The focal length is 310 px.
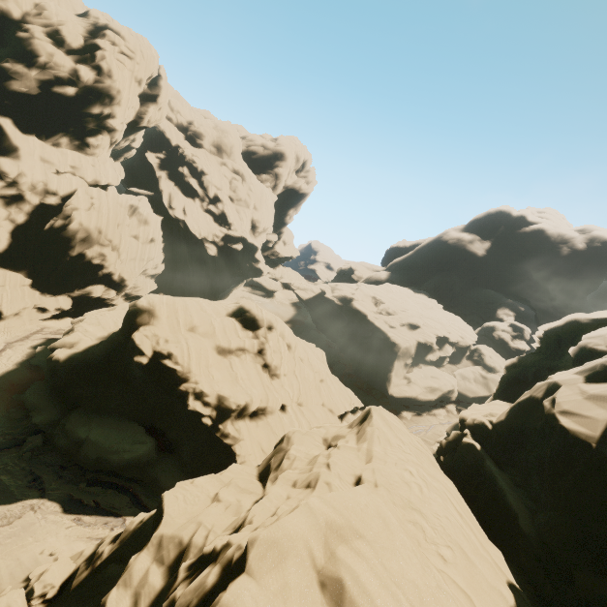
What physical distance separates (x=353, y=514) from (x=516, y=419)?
1458cm

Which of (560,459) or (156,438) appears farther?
(156,438)

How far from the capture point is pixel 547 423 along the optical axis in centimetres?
1483

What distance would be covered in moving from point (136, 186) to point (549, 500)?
2799 inches

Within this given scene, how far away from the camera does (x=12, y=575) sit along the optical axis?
13343 millimetres

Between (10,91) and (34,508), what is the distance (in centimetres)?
4116

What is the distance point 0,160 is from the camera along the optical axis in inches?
1297

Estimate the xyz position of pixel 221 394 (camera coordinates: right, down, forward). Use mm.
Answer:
(-5536, 6109, 20829)

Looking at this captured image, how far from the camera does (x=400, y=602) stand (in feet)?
20.9

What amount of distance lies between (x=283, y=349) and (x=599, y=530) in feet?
65.6

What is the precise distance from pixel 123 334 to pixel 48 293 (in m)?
25.5

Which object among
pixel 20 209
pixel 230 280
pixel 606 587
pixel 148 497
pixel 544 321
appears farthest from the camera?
pixel 544 321

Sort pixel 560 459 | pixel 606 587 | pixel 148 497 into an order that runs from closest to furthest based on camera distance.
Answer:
pixel 606 587 → pixel 560 459 → pixel 148 497

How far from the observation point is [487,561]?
9466 millimetres

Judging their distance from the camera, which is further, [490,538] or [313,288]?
[313,288]

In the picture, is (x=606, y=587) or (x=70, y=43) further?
(x=70, y=43)

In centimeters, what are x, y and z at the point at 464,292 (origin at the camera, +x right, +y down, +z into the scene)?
(3922, -260, 7552)

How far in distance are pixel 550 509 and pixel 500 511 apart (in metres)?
2.36

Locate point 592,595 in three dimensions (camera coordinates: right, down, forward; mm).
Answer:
(9119, 9216, 9743)

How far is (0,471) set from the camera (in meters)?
18.3

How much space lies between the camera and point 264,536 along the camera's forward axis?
703 centimetres

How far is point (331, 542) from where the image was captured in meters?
7.17

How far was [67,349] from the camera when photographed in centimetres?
2367
